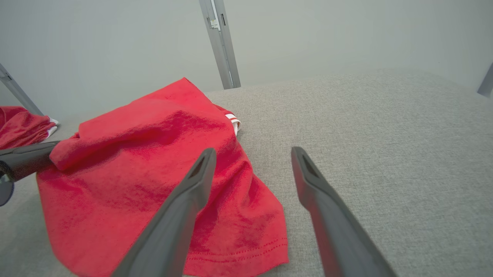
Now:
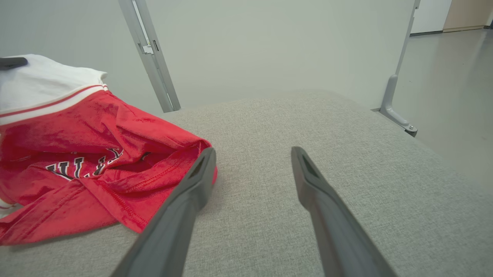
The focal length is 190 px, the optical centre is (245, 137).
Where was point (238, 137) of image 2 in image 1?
[321, 117]
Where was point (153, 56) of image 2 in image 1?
[220, 32]
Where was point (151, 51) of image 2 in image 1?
[218, 26]
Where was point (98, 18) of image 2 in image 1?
out of view
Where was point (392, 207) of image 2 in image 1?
out of view
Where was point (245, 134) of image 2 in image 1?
[330, 114]
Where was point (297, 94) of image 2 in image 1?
[385, 72]
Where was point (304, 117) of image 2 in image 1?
[402, 99]
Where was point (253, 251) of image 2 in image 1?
hidden
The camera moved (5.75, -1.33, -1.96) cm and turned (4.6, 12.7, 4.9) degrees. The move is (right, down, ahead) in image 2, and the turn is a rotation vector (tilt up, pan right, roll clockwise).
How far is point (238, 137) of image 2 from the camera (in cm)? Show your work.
In image 1: (321, 117)
Lens distortion: small
With the camera's turn undone = (321, 117) rotated by (-4.6, -12.7, -4.9) degrees = (274, 129)
Disparity in x = 274 − 238 = 36 px
Pixels from centre = 274 − 245 = 29 px
Depth = (focal length × move right − pixels from centre × move ahead) ÷ disparity = (190 × 5.75 − 29 × (-1.96)) ÷ 36 = (1092.5 − (-56.84)) ÷ 36 = 1149.34 ÷ 36 = 31.9 cm
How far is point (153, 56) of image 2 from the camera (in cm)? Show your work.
In image 1: (220, 32)
Lens distortion: small
With the camera's turn undone = (220, 32) rotated by (-4.6, -12.7, -4.9) degrees = (168, 50)
Disparity in x = 168 − 153 = 15 px
Pixels from centre = 168 − 245 = -77 px
Depth = (focal length × move right − pixels from centre × move ahead) ÷ disparity = (190 × 5.75 − (-77) × (-1.96)) ÷ 15 = (1092.5 − 150.92) ÷ 15 = 941.58 ÷ 15 = 62.8 cm
